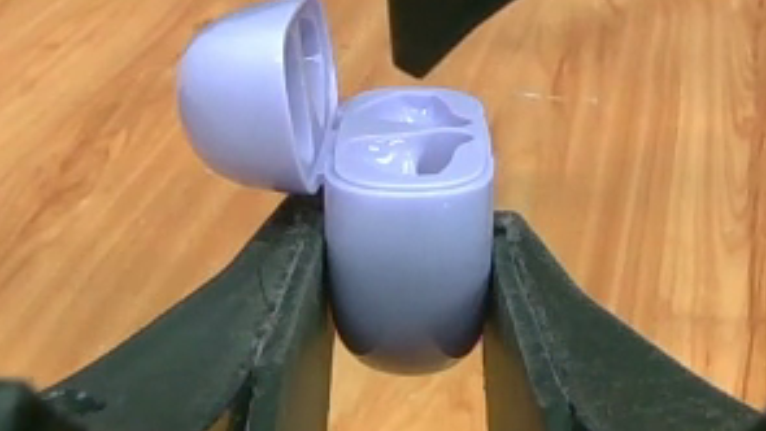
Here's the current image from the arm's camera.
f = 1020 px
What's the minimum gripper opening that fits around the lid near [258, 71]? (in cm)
2.0
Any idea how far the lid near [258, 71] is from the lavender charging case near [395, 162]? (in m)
0.019
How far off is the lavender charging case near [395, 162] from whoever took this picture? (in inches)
4.6
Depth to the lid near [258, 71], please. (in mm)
117
